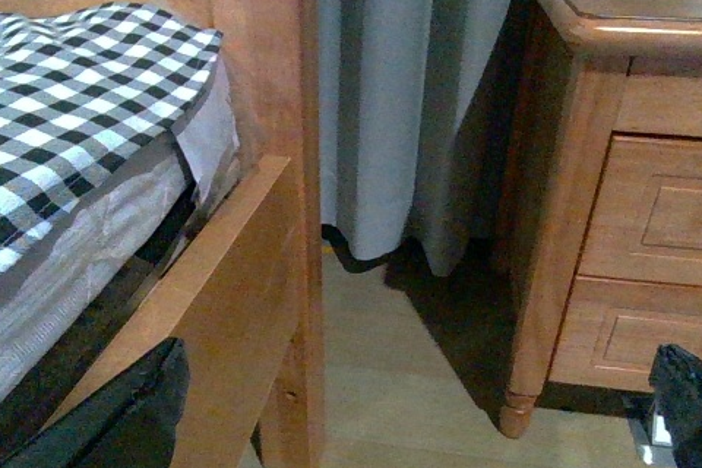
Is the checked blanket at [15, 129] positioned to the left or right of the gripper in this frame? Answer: left
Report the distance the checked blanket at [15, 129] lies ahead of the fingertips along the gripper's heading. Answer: approximately 15.2 centimetres
